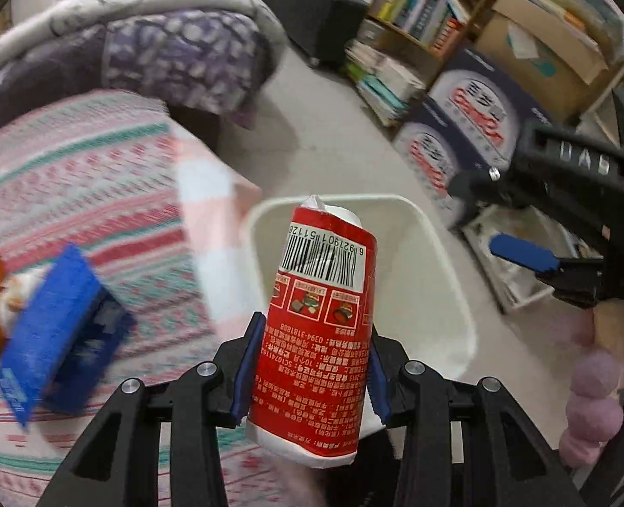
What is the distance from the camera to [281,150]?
2.238ft

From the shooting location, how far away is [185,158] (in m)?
0.247

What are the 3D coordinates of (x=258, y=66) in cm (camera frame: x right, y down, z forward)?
(-10.6, -37.3, 42.0)

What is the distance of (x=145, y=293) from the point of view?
0.571ft

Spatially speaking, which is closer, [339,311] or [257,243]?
[339,311]

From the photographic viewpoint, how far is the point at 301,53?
1.100 m

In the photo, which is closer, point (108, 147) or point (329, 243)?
point (329, 243)

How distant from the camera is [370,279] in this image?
0.088 m

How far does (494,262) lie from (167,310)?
0.820 meters

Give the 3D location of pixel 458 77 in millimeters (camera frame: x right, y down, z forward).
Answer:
(430, -515, 552)

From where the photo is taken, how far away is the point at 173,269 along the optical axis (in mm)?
190

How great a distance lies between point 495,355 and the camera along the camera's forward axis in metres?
0.592

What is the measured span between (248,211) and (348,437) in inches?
8.82

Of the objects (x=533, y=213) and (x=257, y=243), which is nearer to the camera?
(x=257, y=243)

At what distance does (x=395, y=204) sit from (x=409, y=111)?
0.650 meters

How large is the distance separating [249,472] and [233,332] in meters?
0.110

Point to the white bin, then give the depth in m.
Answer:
[453, 279], 0.282 m

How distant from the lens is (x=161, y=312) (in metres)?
0.173
